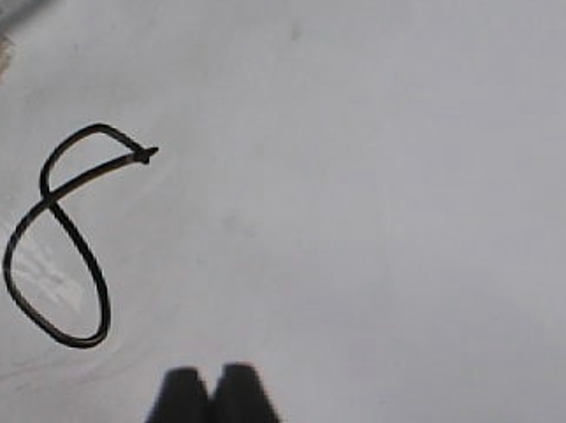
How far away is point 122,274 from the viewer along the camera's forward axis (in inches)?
12.46

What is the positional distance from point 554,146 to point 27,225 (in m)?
0.20

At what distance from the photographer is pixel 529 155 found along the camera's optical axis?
0.29 m

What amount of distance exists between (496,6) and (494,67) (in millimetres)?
24

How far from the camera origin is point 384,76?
1.036 ft

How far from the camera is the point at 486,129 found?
30.1 cm

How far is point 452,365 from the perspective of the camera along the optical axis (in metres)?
0.28

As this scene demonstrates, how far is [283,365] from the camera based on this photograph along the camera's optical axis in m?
0.29

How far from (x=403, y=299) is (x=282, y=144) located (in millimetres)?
73

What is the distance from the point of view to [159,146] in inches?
12.99

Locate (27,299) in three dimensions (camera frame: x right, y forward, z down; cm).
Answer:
(-9.7, 32.3, 3.4)

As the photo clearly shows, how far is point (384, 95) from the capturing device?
314 millimetres

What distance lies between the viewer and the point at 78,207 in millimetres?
330

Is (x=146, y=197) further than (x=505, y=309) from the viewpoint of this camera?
Yes

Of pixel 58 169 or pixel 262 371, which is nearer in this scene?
pixel 262 371

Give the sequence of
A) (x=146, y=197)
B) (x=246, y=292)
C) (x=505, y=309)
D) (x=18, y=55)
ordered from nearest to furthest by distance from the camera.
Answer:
(x=505, y=309), (x=246, y=292), (x=146, y=197), (x=18, y=55)

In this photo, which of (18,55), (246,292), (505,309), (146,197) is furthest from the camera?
(18,55)

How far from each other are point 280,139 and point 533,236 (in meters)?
0.09

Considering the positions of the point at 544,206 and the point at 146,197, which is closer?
the point at 544,206

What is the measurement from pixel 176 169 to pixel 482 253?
0.12 m

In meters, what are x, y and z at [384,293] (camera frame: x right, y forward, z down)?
(0.034, 0.292, 0.028)

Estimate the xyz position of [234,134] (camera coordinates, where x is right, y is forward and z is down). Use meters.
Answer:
(-0.018, 0.323, -0.029)

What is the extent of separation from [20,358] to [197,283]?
0.07 metres
